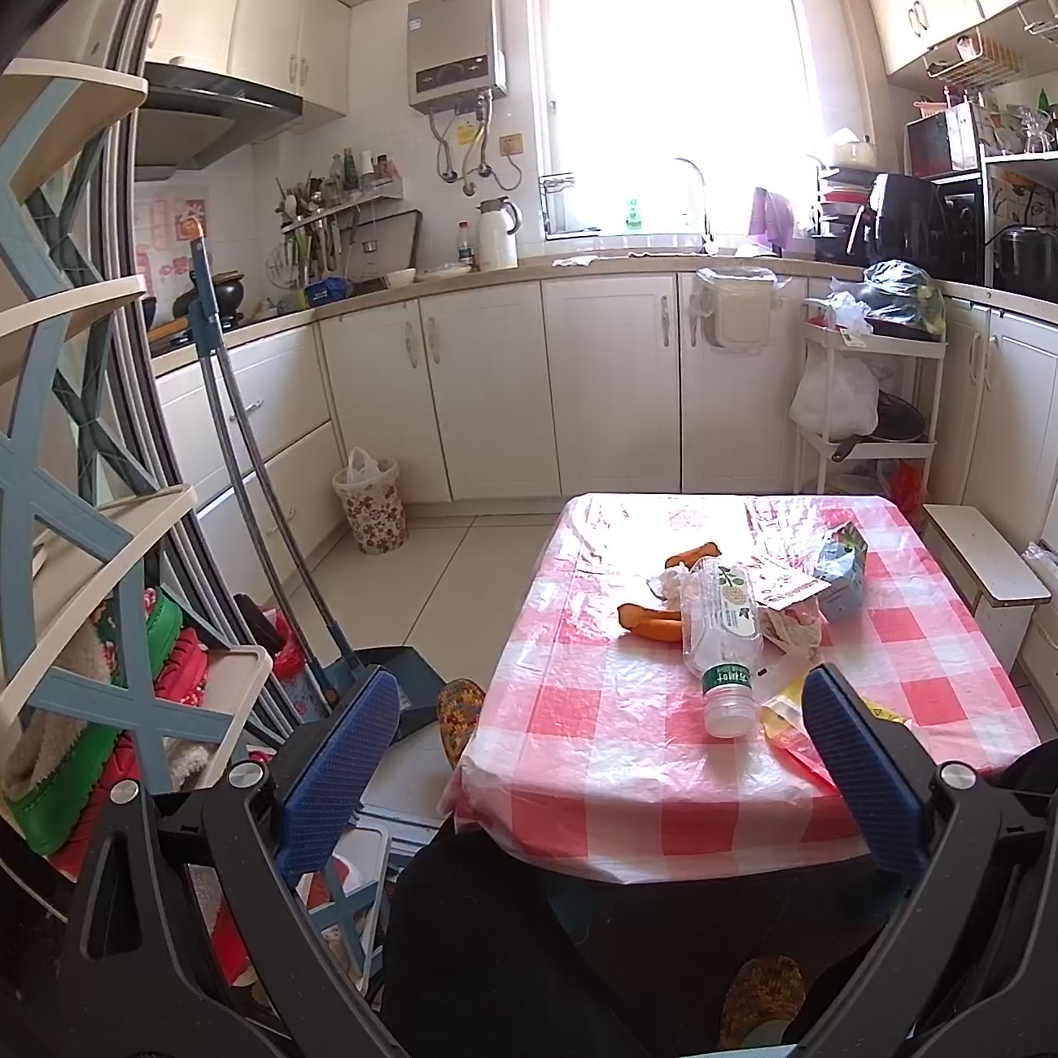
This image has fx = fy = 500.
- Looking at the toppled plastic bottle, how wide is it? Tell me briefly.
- Around 6.5 centimetres, I'd say.
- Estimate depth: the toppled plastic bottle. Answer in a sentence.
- It's about 39.6 centimetres away.
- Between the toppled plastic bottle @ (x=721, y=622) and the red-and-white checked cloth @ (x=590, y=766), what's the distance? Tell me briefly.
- 15.5 centimetres or so.
